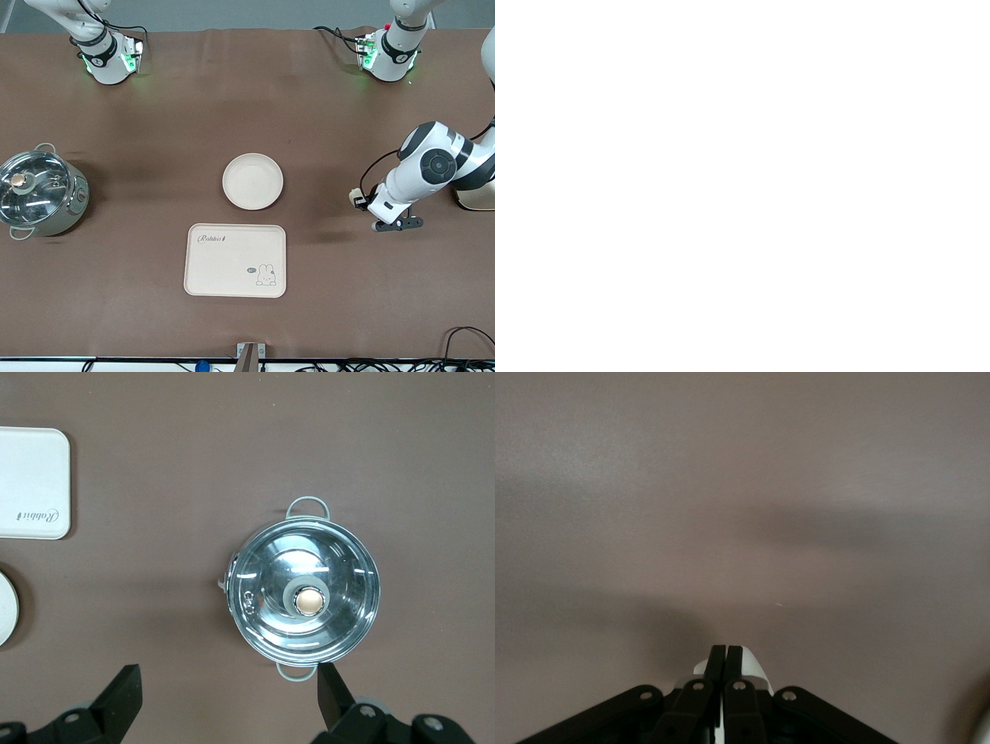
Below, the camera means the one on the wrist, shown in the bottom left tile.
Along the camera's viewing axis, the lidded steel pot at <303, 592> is 16.9 inches out.
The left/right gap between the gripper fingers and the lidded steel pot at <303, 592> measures 3.5 inches to the right.
